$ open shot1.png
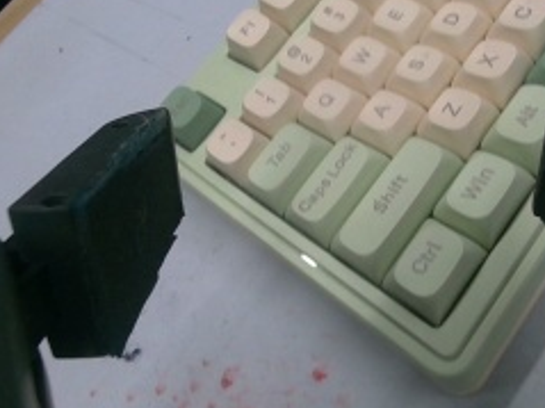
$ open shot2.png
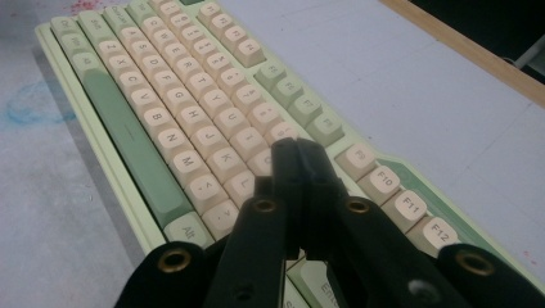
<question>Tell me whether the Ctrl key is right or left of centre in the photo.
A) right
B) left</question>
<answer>B</answer>
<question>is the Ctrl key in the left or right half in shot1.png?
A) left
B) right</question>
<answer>B</answer>
